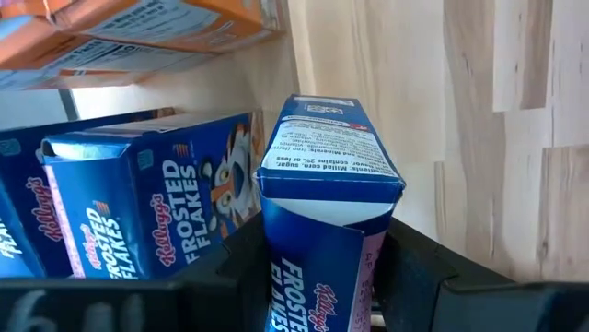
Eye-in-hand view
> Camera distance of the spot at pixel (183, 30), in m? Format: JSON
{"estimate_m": 0.120}
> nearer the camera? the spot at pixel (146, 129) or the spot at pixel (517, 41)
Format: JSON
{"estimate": "spot at pixel (146, 129)"}
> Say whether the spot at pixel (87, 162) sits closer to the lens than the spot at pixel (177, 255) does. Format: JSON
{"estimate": true}
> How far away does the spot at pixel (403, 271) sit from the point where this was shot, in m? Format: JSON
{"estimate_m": 0.072}
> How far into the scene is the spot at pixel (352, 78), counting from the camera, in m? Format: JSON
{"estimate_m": 0.327}
